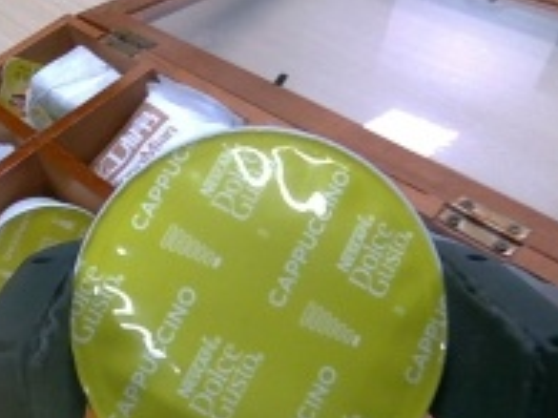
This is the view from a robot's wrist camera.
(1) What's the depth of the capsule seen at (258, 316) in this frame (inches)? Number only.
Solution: 3.3
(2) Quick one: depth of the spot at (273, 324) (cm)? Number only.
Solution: 8.4
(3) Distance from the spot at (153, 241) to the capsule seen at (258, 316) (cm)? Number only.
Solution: 1.8
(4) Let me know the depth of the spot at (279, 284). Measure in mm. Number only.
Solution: 85
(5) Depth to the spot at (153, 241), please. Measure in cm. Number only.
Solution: 8.3
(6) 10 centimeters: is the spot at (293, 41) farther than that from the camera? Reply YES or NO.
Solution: YES.
